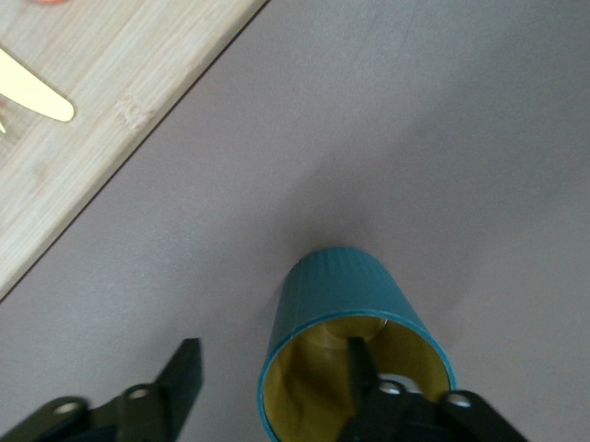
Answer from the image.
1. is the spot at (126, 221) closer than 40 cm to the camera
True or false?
true
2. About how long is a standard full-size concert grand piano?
A concert grand piano is about 2.7 metres (9 feet) long.
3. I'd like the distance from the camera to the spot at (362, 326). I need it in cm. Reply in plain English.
The spot at (362, 326) sits about 22.5 cm away.
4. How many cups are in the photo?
One
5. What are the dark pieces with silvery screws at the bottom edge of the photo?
Gripper fingers
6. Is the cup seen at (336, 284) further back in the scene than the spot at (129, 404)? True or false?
true
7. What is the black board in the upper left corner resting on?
The board is actually light tan wood, not black, and it rests on a grey surface.
